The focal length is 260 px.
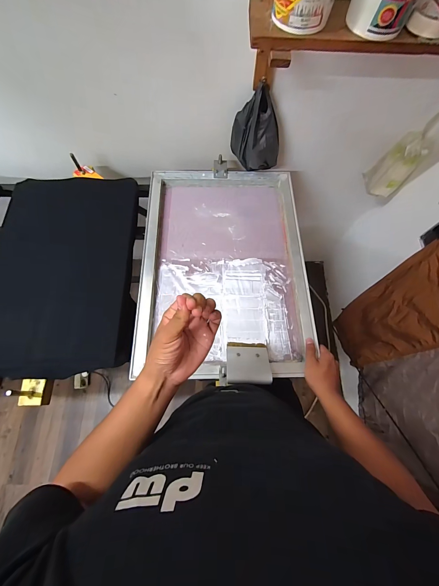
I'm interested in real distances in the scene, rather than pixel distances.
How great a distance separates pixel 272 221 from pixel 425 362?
2.209ft

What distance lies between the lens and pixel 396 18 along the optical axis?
46.1cm

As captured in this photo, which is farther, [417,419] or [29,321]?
[417,419]

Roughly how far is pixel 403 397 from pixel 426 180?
0.750 m

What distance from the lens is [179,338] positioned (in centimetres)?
35.3

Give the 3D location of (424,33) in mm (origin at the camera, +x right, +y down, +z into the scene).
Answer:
(385, -488, 492)

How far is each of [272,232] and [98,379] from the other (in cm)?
123.7

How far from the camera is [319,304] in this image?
53.12 inches

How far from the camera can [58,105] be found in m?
0.850

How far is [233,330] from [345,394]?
3.453 feet

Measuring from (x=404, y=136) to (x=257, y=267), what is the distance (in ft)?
2.288

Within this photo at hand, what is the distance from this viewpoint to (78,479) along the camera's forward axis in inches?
13.58

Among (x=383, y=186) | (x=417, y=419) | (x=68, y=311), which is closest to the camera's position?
(x=68, y=311)

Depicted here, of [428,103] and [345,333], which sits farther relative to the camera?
[345,333]

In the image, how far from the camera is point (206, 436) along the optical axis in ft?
1.102

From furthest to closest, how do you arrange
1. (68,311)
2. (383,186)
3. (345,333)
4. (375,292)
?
(345,333) > (375,292) > (383,186) > (68,311)

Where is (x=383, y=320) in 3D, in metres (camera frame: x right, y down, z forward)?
(0.657, 0.108, 1.047)

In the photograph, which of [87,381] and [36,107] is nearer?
[36,107]

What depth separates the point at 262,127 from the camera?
0.774 m

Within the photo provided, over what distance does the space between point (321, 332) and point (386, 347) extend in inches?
11.49

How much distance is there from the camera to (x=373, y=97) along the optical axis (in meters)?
0.875

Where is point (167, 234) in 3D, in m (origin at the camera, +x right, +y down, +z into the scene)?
(-0.160, -0.180, 0.807)

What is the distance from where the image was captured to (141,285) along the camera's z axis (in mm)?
720
